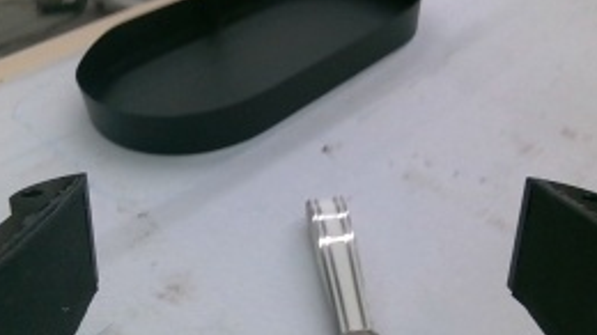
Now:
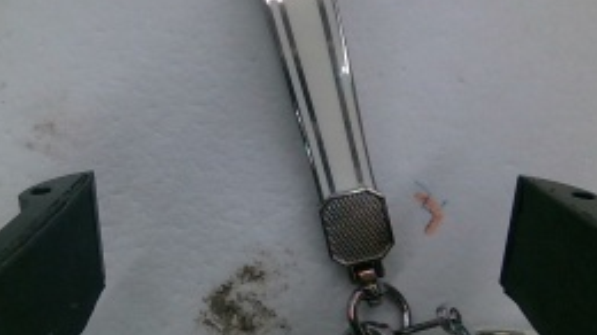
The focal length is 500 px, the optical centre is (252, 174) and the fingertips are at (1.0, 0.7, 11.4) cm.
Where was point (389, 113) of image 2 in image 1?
[384, 303]
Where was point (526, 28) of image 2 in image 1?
[461, 270]
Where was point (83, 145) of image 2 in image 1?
[195, 300]
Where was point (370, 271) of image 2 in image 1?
out of view
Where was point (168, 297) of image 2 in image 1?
out of view
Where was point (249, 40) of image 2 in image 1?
[304, 260]
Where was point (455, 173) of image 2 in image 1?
out of view
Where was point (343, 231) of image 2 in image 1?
out of view
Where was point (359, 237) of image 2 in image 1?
out of view
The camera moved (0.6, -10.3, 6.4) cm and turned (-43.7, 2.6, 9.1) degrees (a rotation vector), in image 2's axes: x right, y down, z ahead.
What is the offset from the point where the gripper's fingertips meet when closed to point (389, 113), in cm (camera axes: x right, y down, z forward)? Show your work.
Match in image 1: (384, 303)
Lens distortion: small
Without the rotation = (384, 303) rotated by (43.7, -2.6, -9.1) degrees = (361, -129)
Parallax in y = -129 - 113 = -242 px
Pixels from centre = -129 - 174 = -303 px
Depth = (focal length * move down - pixels from centre * move ahead) / parallax = (500 * (-10.3) - (-303) * 6.4) / (-242) = (-5150 - (-1939.2)) / (-242) = -3210.8 / (-242) = 13.3 cm
Right of the camera = (x - centre x) * depth / focal length = (389 - 252) * 13.3 / 500 = 3.6 cm
Down from the camera = (y - centre y) * depth / focal length = (113 - 174) * 13.3 / 500 = -1.6 cm
Offset = (right, down, depth) - fingertips = (3.6, -1.6, 13.3) - (1.0, 0.7, 11.4) = (2.6, -2.3, 1.9) cm
Would closing now pinch that exact spot? no
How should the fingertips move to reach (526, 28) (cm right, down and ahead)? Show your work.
Match in image 1: (461, 270)
Lens distortion: small
Without the rotation = (461, 270) rotated by (43.7, -2.6, -9.1) degrees = (451, -188)
Parallax in y = -188 - 28 = -216 px
Pixels from centre = -188 - 174 = -362 px
Depth = (focal length * move down - pixels from centre * move ahead) / parallax = (500 * (-10.3) - (-362) * 6.4) / (-216) = (-5150 - (-2316.8)) / (-216) = -2833.2 / (-216) = 13.1 cm
Right of the camera = (x - centre x) * depth / focal length = (526 - 252) * 13.1 / 500 = 7.2 cm
Down from the camera = (y - centre y) * depth / focal length = (28 - 174) * 13.1 / 500 = -3.8 cm
Offset = (right, down, depth) - fingertips = (7.2, -3.8, 13.1) - (1.0, 0.7, 11.4) = (6.2, -4.5, 1.7) cm
Would closing now pinch that exact spot? no
